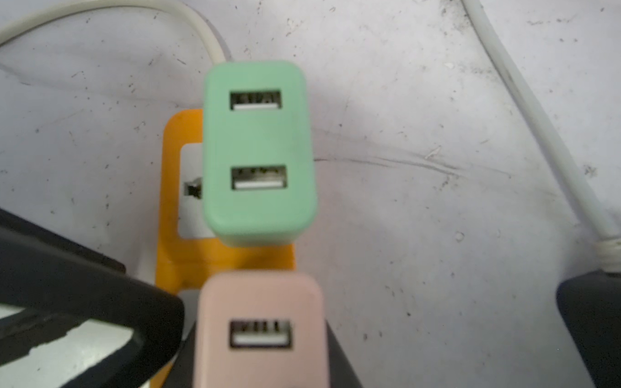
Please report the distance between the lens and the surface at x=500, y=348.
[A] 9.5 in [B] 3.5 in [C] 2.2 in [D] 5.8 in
[D] 5.8 in

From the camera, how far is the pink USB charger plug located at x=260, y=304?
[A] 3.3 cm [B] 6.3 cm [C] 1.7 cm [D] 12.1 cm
[B] 6.3 cm

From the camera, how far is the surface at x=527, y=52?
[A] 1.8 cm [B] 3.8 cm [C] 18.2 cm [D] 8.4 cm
[C] 18.2 cm

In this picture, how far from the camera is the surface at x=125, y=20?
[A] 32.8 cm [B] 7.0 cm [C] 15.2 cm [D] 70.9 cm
[C] 15.2 cm

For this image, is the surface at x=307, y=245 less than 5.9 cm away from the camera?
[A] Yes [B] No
[B] No

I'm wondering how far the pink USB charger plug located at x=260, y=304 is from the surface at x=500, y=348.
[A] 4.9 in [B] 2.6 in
[A] 4.9 in

